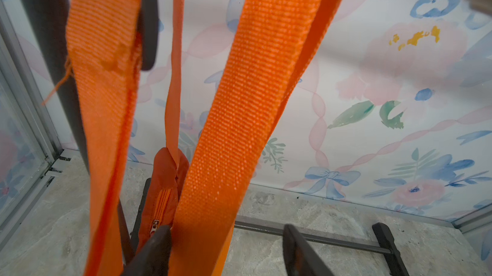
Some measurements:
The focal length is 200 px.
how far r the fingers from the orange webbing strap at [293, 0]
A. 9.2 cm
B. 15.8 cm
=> A
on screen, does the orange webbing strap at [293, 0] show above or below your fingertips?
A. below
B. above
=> B
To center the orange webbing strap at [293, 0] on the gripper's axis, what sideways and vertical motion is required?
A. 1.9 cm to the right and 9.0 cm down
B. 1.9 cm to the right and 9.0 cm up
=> B
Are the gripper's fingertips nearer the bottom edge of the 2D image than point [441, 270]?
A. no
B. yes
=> A
